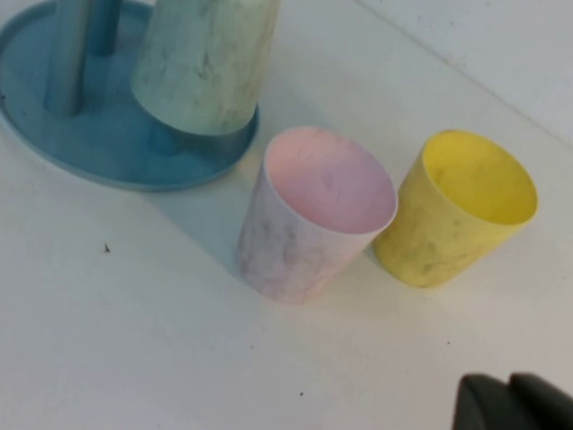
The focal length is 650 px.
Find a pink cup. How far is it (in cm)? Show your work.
Pixel: (324, 199)
Edge pixels: (242, 271), (363, 149)
Span in pixels = sqrt((363 - 242)**2 + (271 - 149)**2) = 172 px
Real span ~ 10.2 cm
Depth = focal length * real span / span in pixels = 650 * 10.2 / 172 = 38.5 cm
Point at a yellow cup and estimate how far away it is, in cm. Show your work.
Pixel: (466, 196)
Edge pixels: (389, 271), (507, 152)
Span in pixels = sqrt((507 - 389)**2 + (271 - 152)**2) = 168 px
Real span ~ 10.6 cm
Depth = focal length * real span / span in pixels = 650 * 10.6 / 168 = 41.0 cm
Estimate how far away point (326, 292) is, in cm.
41.8
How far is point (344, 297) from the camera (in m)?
0.421
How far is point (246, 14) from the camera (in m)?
0.332
